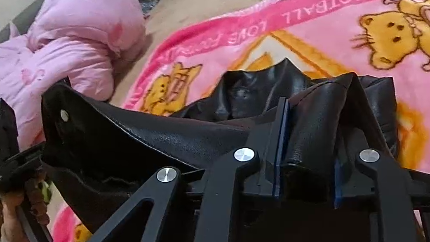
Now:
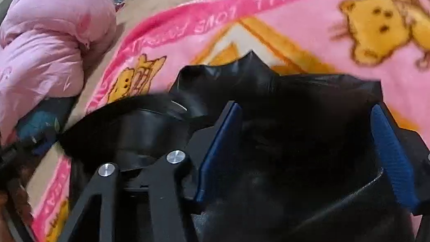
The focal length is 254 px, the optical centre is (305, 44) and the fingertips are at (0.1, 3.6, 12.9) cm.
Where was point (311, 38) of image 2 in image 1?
[335, 48]
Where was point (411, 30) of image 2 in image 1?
[418, 40]
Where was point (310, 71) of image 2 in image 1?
[335, 75]
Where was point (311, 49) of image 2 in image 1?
[336, 57]
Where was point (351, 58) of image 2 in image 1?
[370, 64]
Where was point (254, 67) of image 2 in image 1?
[290, 72]
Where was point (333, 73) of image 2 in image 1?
[356, 75]
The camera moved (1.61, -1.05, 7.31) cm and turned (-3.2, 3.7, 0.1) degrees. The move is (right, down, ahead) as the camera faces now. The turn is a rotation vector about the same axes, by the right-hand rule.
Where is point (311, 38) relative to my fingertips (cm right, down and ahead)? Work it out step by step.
In image 1: (335, 48)
Lens distortion: small
Corrected for the turn = (335, 48) rotated by (3.2, -3.7, -0.1) degrees = (318, 34)
Shift in x = 318 − 311 = 7 px, too small to triangulate
Depth by eye ≈ 38.0 cm
Right of the camera = (x − centre x) × depth ÷ focal length = (311 − 305) × 38.0 ÷ 254 = 0.9 cm
Down from the camera = (y − centre y) × depth ÷ focal length = (38 − 44) × 38.0 ÷ 254 = -0.9 cm
From the fingertips = (right, down, depth) − fingertips = (0.9, -0.9, 38.0) − (0.1, 3.6, 12.9) = (0.8, -4.5, 25.1) cm
Is that point where the fingertips would close? no
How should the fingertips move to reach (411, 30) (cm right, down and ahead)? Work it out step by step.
In image 1: (418, 40)
Lens distortion: too large to triangulate
Depth by eye ≈ 31.6 cm
Right of the camera ≈ 14.0 cm
Down from the camera ≈ -1.8 cm
From the fingertips = (right, down, depth) − fingertips = (14.0, -1.8, 31.6) − (0.1, 3.6, 12.9) = (13.9, -5.4, 18.7) cm
Is that point where the fingertips would close? no
